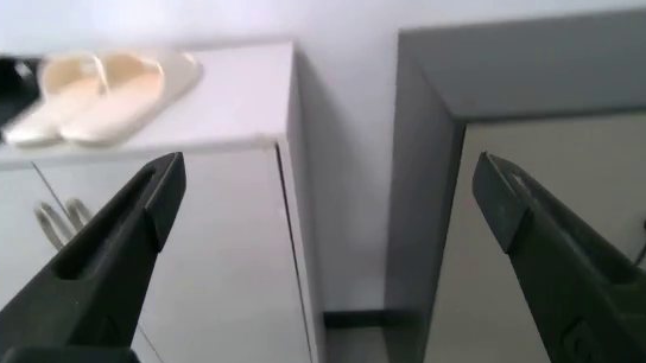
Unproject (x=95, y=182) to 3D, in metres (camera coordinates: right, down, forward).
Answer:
(-0.273, 0.001, 0.450)

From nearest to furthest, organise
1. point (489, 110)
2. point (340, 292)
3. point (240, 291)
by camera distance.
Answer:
point (489, 110) → point (240, 291) → point (340, 292)

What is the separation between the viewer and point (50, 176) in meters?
0.441

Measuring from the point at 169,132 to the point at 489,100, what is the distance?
1.163 ft

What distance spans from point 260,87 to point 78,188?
0.257 m

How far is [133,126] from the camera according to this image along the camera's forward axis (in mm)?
431

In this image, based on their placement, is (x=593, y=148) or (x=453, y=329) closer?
(x=593, y=148)

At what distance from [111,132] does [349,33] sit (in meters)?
0.414

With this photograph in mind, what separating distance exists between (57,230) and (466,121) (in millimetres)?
534

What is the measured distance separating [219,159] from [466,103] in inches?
10.94

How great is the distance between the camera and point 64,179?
17.53 inches

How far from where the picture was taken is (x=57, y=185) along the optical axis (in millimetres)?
451

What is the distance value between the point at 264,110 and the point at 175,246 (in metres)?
0.235

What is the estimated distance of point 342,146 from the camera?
2.595 feet

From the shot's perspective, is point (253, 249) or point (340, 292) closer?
point (253, 249)

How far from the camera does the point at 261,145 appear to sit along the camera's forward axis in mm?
430

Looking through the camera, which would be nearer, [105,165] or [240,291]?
[105,165]

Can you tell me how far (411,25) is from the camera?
0.651 meters

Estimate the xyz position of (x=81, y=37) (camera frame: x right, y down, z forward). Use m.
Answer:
(-0.404, -0.241, 0.627)

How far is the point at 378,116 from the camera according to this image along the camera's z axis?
2.458 ft

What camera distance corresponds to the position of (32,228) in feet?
1.651

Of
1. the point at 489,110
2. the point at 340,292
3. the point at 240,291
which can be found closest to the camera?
the point at 489,110

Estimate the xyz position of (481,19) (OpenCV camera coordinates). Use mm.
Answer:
(261, -269, 655)
